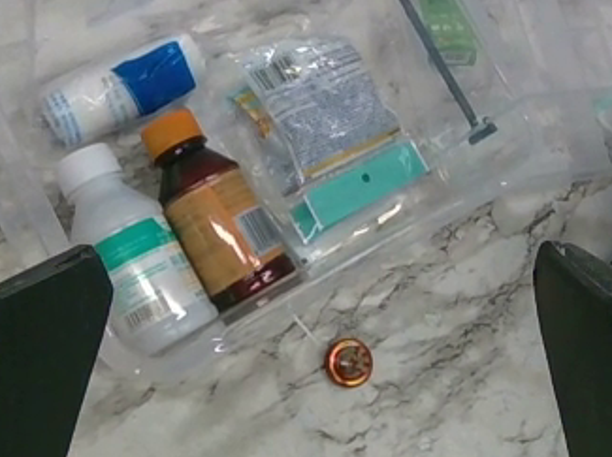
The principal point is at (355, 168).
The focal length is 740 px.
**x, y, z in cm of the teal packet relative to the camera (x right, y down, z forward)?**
(-0.1, 1.8, 38.8)

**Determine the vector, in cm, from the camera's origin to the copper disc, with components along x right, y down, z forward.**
(-0.3, 10.2, 39.5)

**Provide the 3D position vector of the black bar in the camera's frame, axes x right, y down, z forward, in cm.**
(5.1, -4.4, 39.5)

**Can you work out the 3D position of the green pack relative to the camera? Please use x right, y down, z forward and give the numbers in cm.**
(4.2, -7.6, 37.1)

